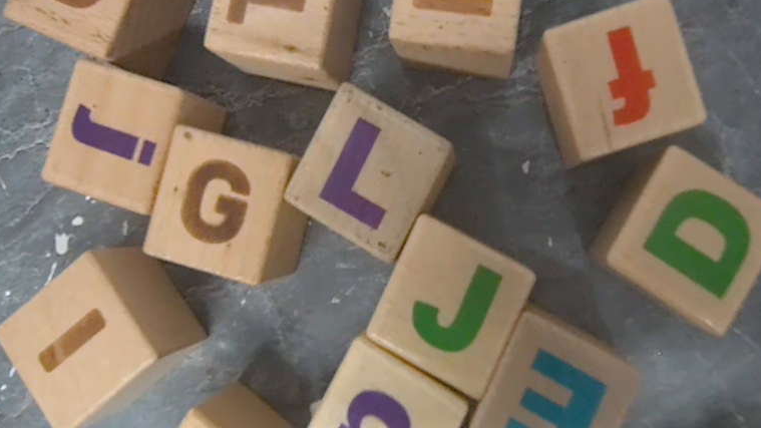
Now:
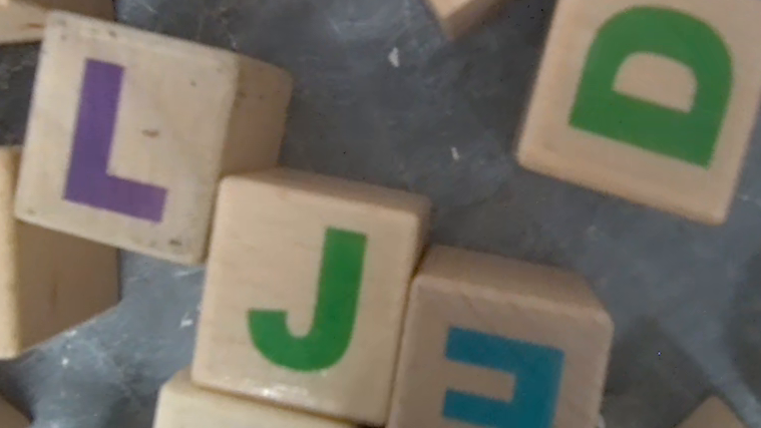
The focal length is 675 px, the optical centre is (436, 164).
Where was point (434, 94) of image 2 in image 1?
[547, 198]
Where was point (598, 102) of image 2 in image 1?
[663, 239]
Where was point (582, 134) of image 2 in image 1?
[649, 256]
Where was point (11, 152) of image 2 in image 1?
[293, 158]
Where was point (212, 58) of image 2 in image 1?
[437, 141]
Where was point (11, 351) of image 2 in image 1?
[255, 281]
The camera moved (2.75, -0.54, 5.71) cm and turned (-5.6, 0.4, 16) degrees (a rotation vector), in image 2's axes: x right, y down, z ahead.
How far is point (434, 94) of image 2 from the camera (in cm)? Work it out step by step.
Match in image 1: (547, 198)
Lens distortion: small
Without the rotation = (547, 198) rotated by (5.6, -0.4, -16) degrees = (538, 102)
Parallax in x = 538 − 434 = 104 px
Pixels from centre = 538 − 436 = 102 px
Depth = (focal length × move right − pixels from centre × move ahead) / parallax = (675 × 2.75 − 102 × 5.71) / 104 = (1856.25 − 582.42) / 104 = 1273.83 / 104 = 12.2 cm
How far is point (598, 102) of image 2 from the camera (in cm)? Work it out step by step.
Match in image 1: (663, 239)
Lens distortion: small
Without the rotation = (663, 239) rotated by (5.6, -0.4, -16) degrees = (660, 109)
Parallax in x = 660 − 598 = 62 px
Pixels from centre = 660 − 436 = 224 px
Depth = (focal length × move right − pixels from centre × move ahead) / parallax = (675 × 2.75 − 224 × 5.71) / 62 = (1856.25 − 1279.04) / 62 = 577.21 / 62 = 9.3 cm
